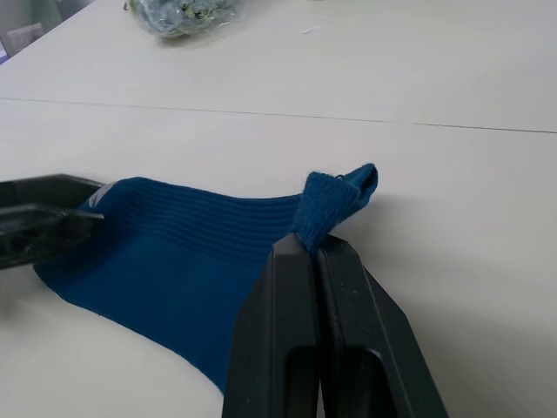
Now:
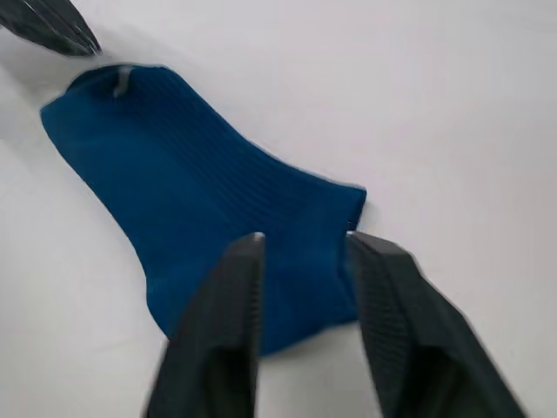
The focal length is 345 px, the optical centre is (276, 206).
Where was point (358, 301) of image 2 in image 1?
on the gripper
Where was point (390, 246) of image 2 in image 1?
on the gripper
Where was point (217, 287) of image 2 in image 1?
on the gripper
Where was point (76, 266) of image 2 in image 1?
out of view
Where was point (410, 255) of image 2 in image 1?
on the gripper
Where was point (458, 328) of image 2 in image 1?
on the gripper
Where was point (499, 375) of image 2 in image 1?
on the gripper
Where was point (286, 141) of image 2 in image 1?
out of view
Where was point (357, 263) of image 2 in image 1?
on the gripper
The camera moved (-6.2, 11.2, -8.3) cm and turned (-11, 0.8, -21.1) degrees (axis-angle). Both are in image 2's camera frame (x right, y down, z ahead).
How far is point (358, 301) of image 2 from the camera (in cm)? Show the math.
Same point in image 1: it moves with the camera, so can't triangulate
Depth by eye ≈ 8.4 cm
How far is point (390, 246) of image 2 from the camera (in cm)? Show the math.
Same point in image 1: it moves with the camera, so can't triangulate
Depth by eye ≈ 8.3 cm
